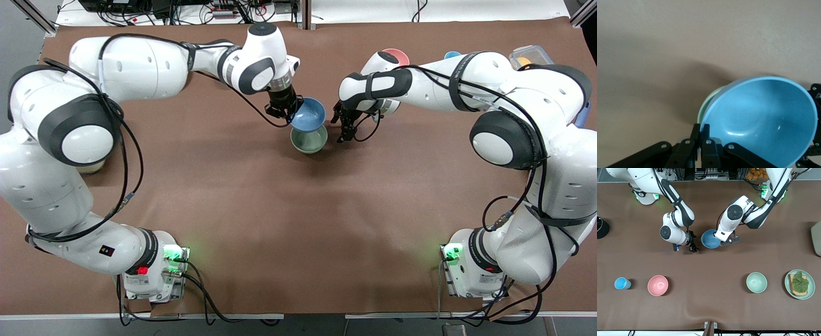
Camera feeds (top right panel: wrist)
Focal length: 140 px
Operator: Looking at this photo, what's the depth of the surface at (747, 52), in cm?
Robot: 25.7 cm
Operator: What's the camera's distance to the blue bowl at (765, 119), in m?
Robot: 0.190 m
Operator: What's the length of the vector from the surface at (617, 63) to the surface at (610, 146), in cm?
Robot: 19.2 cm
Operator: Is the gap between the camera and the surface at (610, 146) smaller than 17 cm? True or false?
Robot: false
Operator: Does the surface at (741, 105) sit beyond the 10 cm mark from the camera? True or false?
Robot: true
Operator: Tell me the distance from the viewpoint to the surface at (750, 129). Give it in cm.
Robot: 19.7 cm
